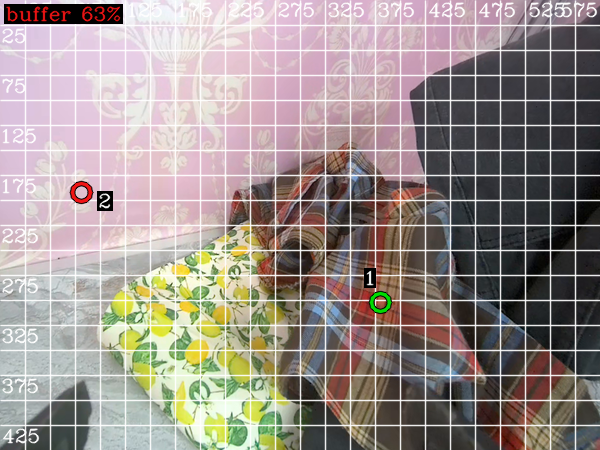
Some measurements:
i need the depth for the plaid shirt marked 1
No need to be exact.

approx. 22 cm

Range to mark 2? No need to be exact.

approx. 36 cm

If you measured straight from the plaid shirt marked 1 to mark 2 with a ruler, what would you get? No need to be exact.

approx. 36 cm

